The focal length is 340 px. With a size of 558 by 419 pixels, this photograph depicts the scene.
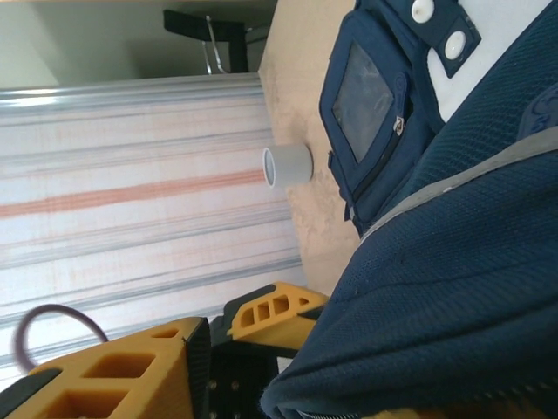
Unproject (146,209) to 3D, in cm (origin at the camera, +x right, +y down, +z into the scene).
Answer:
(-31.0, 0.1, 78.4)

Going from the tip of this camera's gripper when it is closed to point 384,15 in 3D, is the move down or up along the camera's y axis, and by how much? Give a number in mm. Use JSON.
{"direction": "up", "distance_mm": 179}

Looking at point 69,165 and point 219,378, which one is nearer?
point 219,378

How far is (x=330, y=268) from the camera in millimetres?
616

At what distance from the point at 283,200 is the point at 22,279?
23.35 inches

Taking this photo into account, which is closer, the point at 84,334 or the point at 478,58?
the point at 478,58

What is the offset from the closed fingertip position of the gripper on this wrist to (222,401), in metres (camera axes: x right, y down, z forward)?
(-0.031, 0.066, 0.085)

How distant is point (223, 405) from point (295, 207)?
58.8 centimetres

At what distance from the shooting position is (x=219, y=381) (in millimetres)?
183

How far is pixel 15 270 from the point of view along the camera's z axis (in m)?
0.700

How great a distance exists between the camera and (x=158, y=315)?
74.2 cm

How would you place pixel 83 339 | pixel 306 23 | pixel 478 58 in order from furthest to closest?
pixel 83 339 > pixel 306 23 > pixel 478 58

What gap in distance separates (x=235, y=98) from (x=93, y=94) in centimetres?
33.5

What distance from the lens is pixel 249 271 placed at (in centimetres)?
80.6

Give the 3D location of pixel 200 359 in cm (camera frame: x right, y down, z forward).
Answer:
(-1.9, 3.6, 8.2)

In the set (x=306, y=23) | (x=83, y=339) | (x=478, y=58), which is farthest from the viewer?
(x=83, y=339)

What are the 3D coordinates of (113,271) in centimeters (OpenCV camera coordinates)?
(-36.5, 13.8, 74.1)

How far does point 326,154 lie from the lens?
21.56 inches

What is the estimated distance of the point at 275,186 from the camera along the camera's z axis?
0.608 m

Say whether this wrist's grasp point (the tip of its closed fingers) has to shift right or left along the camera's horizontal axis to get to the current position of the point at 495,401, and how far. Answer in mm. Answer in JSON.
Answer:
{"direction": "right", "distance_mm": 34}

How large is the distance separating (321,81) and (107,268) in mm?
589

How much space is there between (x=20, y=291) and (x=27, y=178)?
24.3 cm

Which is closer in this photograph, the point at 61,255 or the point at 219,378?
the point at 219,378

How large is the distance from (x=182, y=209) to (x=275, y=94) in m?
0.339

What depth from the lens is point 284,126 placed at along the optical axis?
72.9 cm

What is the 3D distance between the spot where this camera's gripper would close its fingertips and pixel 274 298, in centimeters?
9.6

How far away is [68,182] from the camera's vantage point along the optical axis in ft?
2.488
